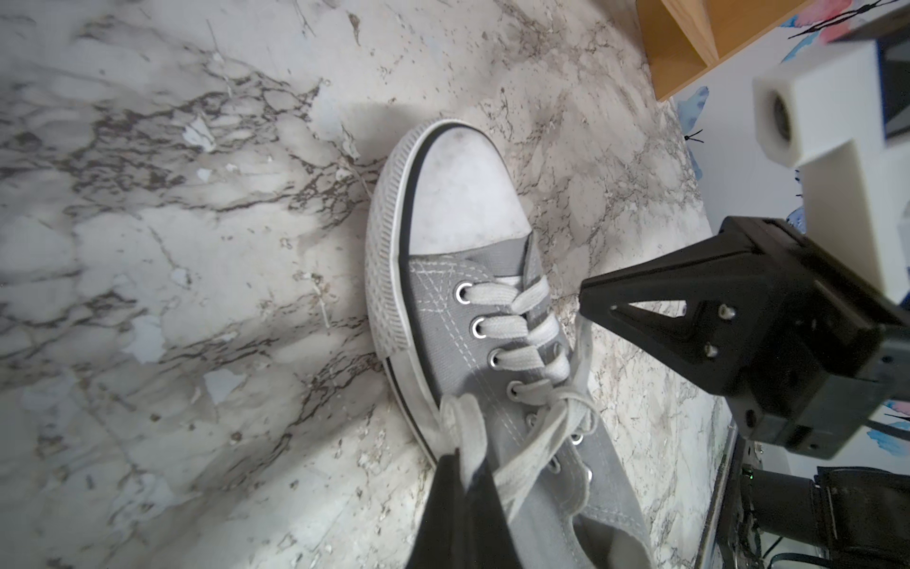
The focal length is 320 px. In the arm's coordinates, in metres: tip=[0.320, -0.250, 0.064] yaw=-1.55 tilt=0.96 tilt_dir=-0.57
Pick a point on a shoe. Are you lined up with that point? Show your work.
Shoe: pixel (469, 338)
Spot straight below the gripper: (383, 447)
Offset right in the picture: about 0.018 m
Offset up in the picture: about 0.040 m
Picture right, in the arm's axes = (cos(yaw), sin(yaw)) = (cos(-1.55), sin(-1.55)) = (0.021, -1.000)
Picture up, in the arm's axes = (-sin(yaw), cos(yaw)) = (1.000, 0.021)
Move = offset right * picture right + offset up * picture up = 0.018 * (0.021, -1.000) + 0.040 * (1.000, 0.021) = (0.040, -0.017) m
Target = tip + move = (0.320, -0.250) + (0.040, -0.017) = (0.360, -0.267) m
Distance to move = sqrt(0.040^2 + (-0.017)^2) = 0.043 m
Lined up (within 0.02 m)? 0.043 >= 0.02, so no
